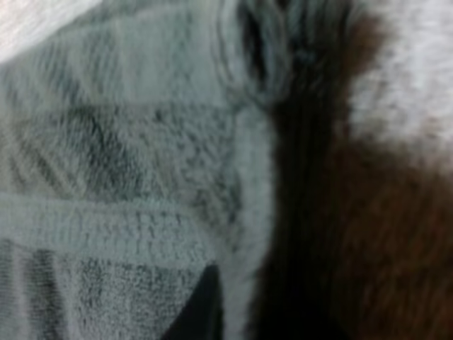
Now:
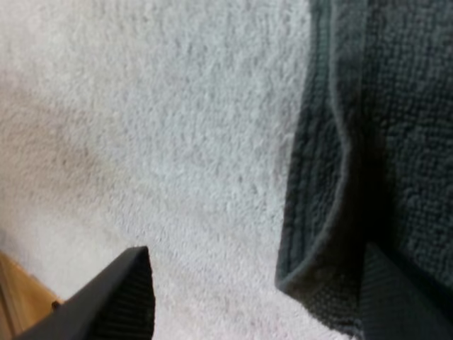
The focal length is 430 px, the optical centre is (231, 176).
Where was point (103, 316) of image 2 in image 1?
on the gripper
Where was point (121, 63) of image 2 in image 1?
out of view
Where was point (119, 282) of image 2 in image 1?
on the gripper
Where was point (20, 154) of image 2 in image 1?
out of view
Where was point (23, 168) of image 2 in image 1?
out of view
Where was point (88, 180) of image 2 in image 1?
out of view
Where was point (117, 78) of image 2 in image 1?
out of view
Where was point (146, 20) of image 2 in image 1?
out of view
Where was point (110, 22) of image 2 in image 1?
out of view
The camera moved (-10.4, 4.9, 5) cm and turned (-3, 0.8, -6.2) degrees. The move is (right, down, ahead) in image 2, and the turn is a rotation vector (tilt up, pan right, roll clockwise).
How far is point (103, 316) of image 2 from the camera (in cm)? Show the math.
Match in image 1: it moves with the camera, so can't triangulate
Estimated depth: about 7.9 cm
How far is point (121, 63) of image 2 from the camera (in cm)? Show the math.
Match in image 1: out of view, so can't triangulate
Estimated depth: about 21.9 cm
